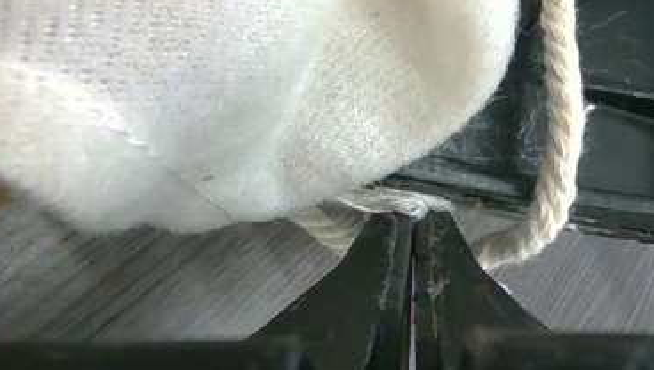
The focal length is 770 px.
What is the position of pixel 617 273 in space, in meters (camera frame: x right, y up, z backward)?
(0.117, -0.036, -0.300)

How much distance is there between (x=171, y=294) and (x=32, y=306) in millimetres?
29

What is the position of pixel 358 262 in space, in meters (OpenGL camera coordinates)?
(0.005, -0.011, -0.111)

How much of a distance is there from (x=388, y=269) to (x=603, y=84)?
59 mm

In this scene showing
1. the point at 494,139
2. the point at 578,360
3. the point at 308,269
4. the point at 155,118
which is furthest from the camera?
the point at 308,269

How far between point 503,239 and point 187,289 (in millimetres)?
75

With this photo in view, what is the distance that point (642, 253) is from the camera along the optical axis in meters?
0.32

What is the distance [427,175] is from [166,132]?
0.251 feet

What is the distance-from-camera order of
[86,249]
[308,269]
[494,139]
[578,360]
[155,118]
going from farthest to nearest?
[308,269] → [86,249] → [494,139] → [155,118] → [578,360]

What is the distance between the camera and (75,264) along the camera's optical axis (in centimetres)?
15.8

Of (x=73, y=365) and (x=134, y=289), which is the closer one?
(x=73, y=365)

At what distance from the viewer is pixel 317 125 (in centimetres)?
8.2

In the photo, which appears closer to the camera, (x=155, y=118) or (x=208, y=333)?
(x=155, y=118)

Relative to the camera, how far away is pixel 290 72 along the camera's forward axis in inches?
2.71

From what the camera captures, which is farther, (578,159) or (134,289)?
(134,289)

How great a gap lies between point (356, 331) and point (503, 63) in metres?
0.03

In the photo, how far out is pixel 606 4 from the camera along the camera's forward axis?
5.60 inches

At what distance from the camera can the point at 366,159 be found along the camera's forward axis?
88mm

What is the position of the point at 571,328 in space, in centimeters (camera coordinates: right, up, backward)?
(8.8, -5.1, -27.1)

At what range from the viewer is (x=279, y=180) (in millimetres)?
84

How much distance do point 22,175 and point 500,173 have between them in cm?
9.8

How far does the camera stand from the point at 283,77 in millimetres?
68

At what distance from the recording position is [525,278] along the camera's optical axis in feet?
0.85
